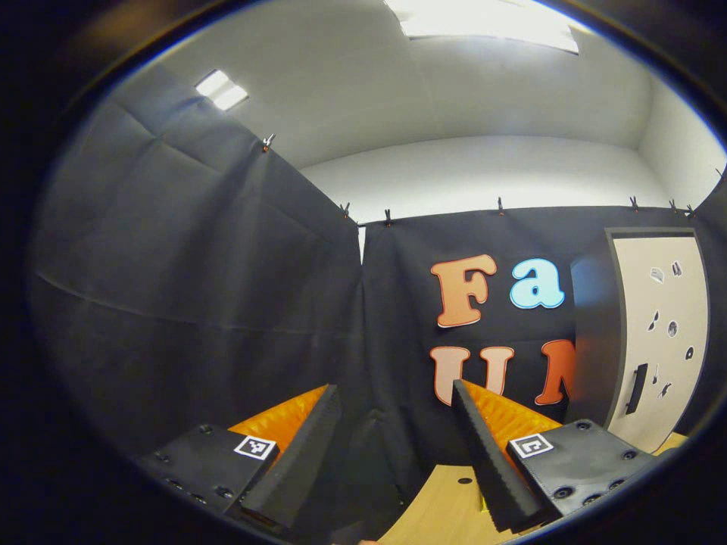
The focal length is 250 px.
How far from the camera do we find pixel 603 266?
1.223 ft

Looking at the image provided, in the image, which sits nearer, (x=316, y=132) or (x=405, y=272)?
(x=405, y=272)

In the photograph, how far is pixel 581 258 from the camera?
527mm

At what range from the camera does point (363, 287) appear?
1.154 m

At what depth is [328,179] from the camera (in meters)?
2.633

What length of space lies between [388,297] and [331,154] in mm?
2422

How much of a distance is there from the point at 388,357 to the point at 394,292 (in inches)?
13.66

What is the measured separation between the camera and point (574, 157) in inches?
52.22

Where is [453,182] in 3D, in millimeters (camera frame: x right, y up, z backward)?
(759, 907, -1873)

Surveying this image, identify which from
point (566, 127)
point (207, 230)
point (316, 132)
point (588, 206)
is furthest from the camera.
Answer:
point (316, 132)

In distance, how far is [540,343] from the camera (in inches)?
28.06

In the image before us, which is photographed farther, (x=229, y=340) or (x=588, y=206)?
(x=588, y=206)

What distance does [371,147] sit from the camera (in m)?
2.469

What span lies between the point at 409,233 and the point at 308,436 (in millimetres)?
1195

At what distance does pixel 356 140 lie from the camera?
7.746 feet

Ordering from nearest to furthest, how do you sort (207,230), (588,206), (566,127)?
1. (207,230)
2. (588,206)
3. (566,127)

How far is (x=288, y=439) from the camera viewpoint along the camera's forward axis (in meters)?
0.080

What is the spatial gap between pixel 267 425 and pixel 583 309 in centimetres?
84.2

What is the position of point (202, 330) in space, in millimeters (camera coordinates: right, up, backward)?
(-361, -140, -436)

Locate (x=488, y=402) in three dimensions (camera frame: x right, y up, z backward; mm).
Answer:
(66, -81, -101)

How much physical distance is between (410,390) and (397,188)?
1.920 meters

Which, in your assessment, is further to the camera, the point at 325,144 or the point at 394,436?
the point at 325,144

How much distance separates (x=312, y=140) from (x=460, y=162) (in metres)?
1.666
